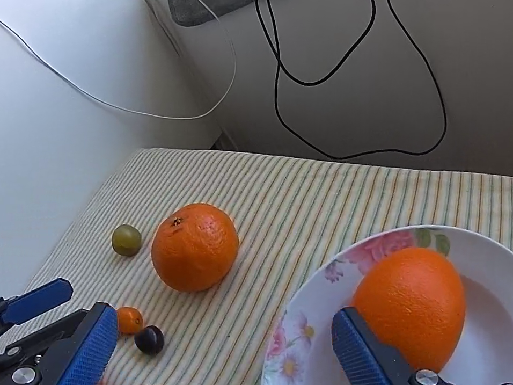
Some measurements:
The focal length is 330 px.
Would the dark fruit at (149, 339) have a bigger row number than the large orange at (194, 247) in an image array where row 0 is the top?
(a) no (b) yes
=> b
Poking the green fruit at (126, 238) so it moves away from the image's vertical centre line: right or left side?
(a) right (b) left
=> a
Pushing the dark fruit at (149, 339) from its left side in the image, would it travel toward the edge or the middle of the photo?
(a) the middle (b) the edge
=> a
